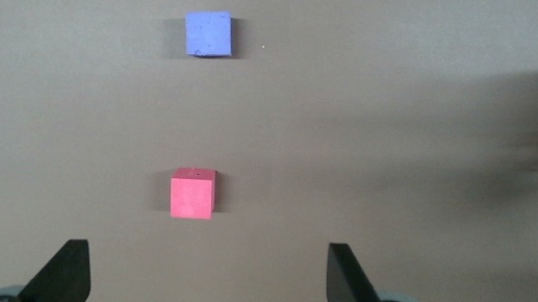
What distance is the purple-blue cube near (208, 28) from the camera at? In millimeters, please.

About 563 mm

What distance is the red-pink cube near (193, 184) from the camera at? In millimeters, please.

About 586 mm

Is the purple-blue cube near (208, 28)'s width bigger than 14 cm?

No

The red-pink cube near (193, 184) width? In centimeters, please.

About 6.2 cm

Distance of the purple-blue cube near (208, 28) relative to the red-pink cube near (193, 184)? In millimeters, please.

About 224 mm

